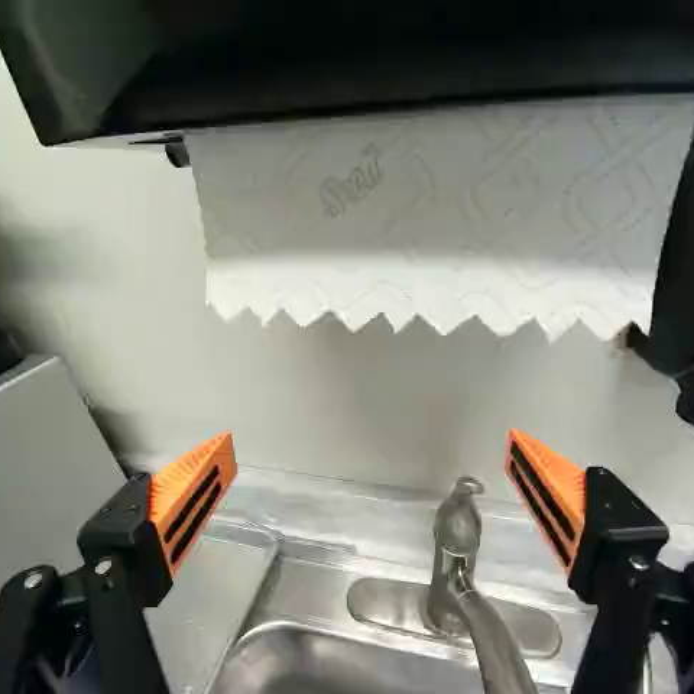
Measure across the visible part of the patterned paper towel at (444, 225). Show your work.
Physical size ≈ 19.9 cm
Opposite edges: (206, 237), (668, 215)
Size in pixels = √((668 − 206)² + (237 − 215)²) = 463 px
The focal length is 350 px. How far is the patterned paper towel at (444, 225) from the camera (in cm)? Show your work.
Distance from the camera = focal length × physical size ÷ size in pixels = 350 × 19.9 ÷ 463 = 15.0 cm
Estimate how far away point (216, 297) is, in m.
0.176
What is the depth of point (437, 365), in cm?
38.8
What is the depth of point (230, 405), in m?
0.488
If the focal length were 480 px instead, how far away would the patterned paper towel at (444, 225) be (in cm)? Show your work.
Distance from the camera = focal length × physical size ÷ size in pixels = 480 × 19.9 ÷ 463 = 20.6 cm
